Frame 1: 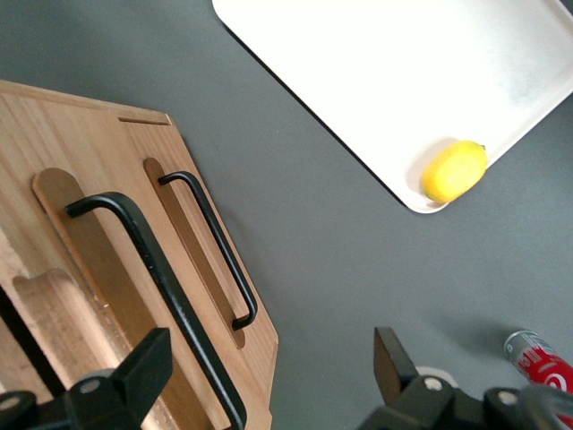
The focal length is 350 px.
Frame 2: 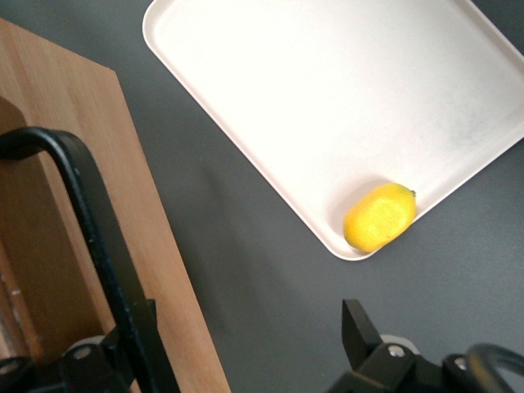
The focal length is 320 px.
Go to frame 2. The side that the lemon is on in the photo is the right.
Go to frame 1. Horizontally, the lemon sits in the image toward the right.
